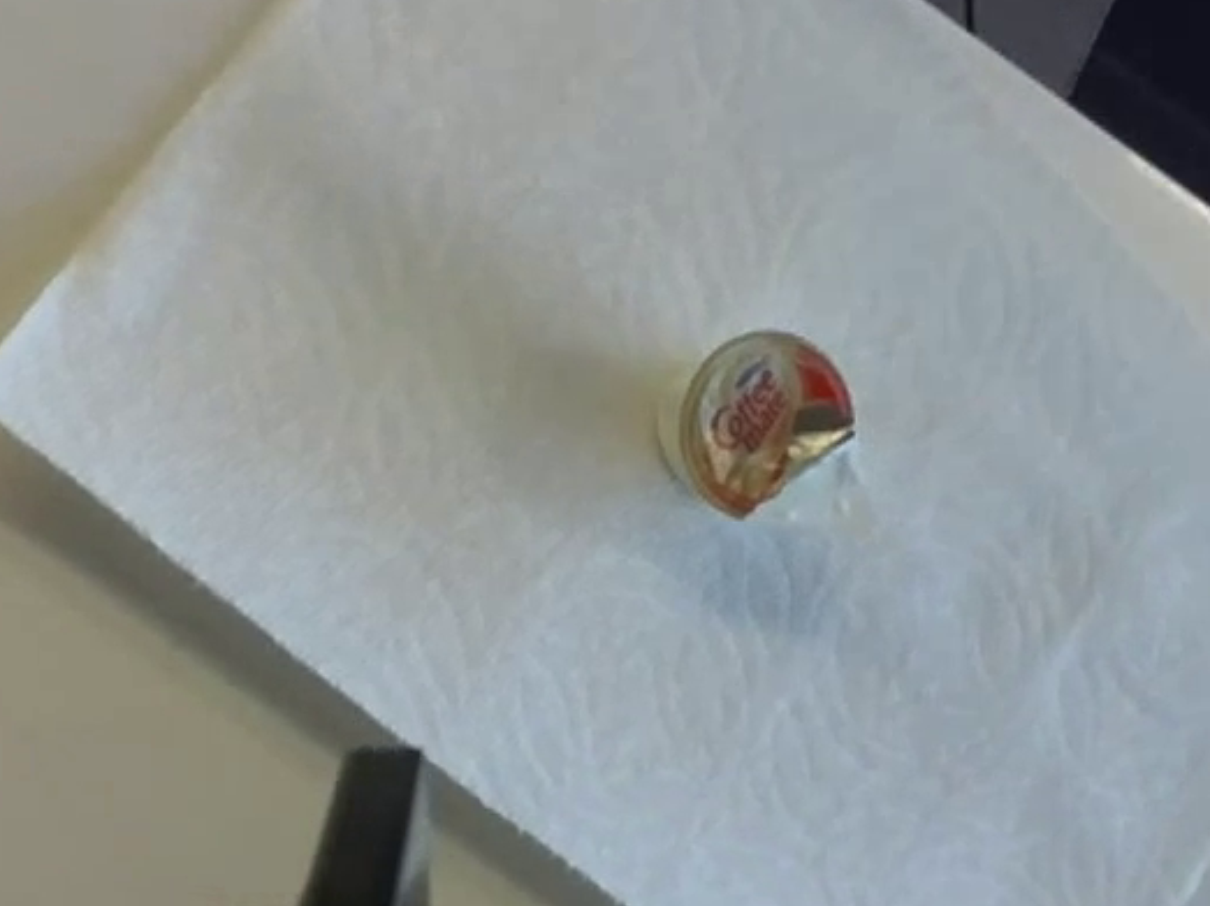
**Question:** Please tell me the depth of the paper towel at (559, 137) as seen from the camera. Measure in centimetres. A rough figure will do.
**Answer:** 32 cm

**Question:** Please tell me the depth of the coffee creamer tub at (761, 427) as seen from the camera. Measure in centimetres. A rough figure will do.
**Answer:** 32 cm

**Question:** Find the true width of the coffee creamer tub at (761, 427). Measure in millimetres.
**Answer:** 36 mm

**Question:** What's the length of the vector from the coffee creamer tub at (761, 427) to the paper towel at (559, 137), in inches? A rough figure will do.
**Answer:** 3 in

